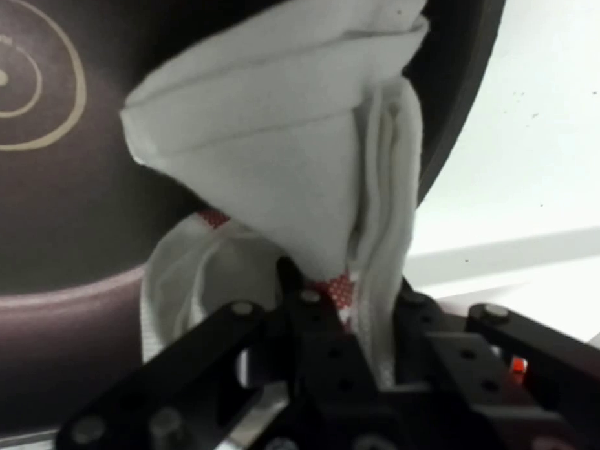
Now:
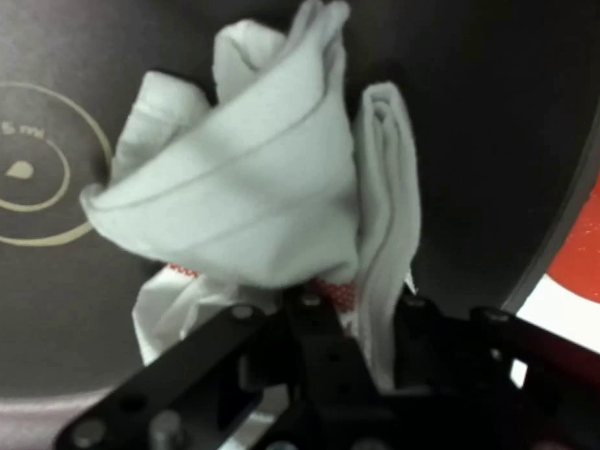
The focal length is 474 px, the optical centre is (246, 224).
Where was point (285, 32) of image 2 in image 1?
out of view
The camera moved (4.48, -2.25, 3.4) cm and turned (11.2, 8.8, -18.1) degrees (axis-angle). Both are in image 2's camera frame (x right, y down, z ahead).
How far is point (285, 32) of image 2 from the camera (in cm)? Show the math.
Same point in image 1: out of view, so can't triangulate
Estimated depth ≈ 13.5 cm
